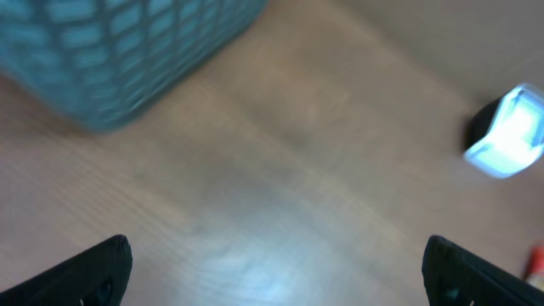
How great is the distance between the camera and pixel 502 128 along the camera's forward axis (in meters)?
0.460

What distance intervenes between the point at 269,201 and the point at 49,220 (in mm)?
229

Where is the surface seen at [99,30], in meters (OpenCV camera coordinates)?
(-0.121, -0.086, 0.189)

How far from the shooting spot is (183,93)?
378 mm

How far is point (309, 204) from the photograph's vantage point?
363mm

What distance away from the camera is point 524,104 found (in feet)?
1.556

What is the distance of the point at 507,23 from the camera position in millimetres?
476

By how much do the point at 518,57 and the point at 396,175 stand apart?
1.090 feet

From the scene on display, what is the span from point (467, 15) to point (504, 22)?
59 mm

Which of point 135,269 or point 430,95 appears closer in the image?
point 135,269

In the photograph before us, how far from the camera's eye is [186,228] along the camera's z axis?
30.3cm

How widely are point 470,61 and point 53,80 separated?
663 millimetres

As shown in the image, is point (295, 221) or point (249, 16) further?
point (249, 16)

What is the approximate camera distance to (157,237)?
29.0 cm

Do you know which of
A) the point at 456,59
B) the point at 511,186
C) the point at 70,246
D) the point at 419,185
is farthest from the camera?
the point at 456,59

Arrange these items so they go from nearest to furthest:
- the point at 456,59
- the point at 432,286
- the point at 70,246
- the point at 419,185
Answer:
the point at 432,286
the point at 70,246
the point at 419,185
the point at 456,59

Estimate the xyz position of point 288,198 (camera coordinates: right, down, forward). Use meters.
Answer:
(0.019, 0.057, 0.357)

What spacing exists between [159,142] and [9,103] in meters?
0.162

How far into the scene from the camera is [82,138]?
0.311 m

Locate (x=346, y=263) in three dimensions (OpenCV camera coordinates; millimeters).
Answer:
(90, 137, 342)

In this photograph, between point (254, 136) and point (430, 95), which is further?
point (430, 95)

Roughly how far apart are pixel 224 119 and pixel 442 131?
0.409m

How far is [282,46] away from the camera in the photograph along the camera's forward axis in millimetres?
485
